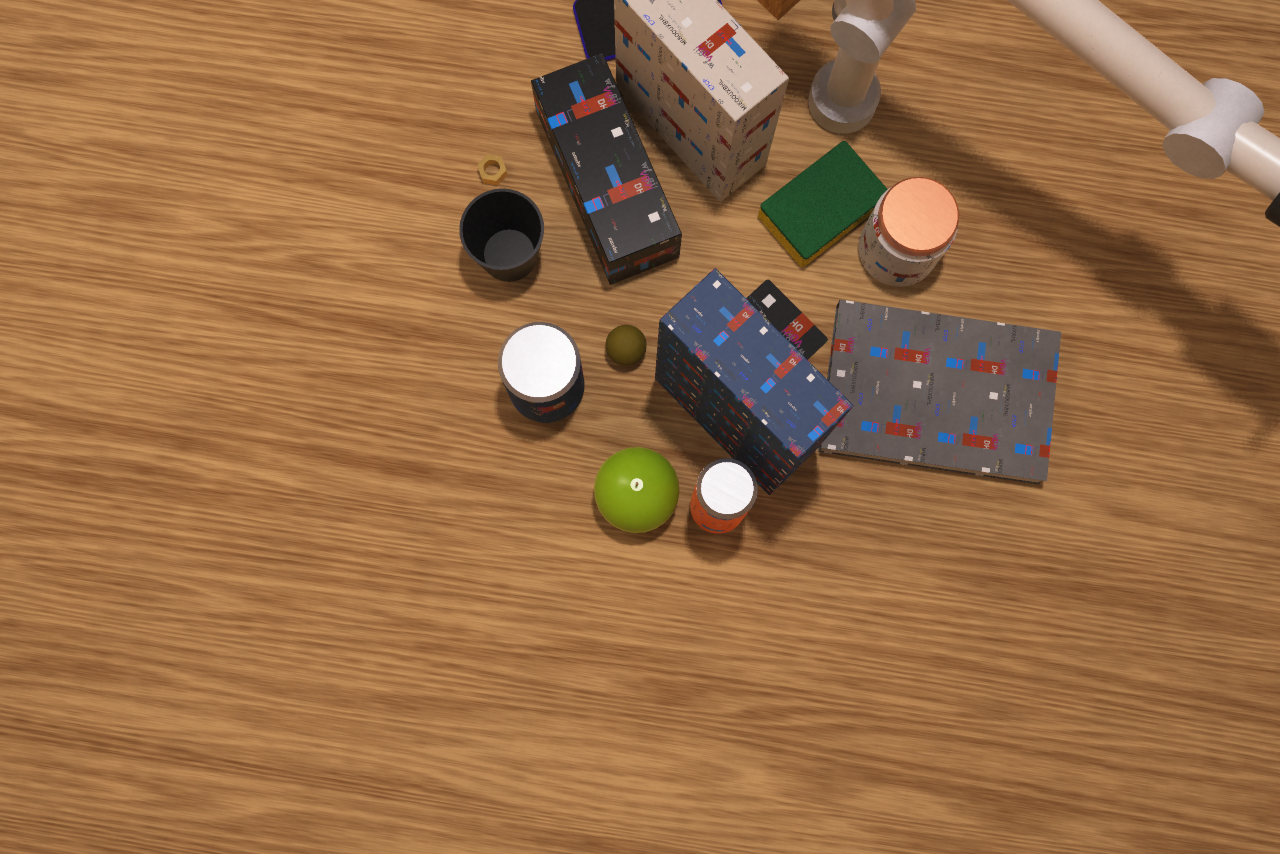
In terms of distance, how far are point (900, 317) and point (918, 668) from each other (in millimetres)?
335

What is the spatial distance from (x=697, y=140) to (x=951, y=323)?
30.1cm

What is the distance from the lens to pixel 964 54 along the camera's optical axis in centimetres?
136.8

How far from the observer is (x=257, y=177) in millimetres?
1341

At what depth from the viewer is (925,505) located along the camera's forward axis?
4.220 ft

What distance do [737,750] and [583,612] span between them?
19.2 cm

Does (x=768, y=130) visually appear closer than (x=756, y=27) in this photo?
Yes

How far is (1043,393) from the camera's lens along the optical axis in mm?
1282

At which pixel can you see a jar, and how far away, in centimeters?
(909, 231), 122.2 centimeters

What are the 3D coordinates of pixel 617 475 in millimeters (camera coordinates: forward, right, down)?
(1220, -20, 44)

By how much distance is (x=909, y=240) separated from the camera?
48.06 inches

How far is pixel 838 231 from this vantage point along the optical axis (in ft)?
4.267

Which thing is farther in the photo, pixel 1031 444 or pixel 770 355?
pixel 1031 444

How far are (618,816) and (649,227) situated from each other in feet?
1.794

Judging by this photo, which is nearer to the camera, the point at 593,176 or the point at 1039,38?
the point at 593,176

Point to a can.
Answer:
[723,495]

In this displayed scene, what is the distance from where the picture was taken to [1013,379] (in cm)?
128.4

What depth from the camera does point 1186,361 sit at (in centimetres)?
131.3

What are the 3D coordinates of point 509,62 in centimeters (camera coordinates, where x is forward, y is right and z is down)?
(136.4, -13.3, -37.1)
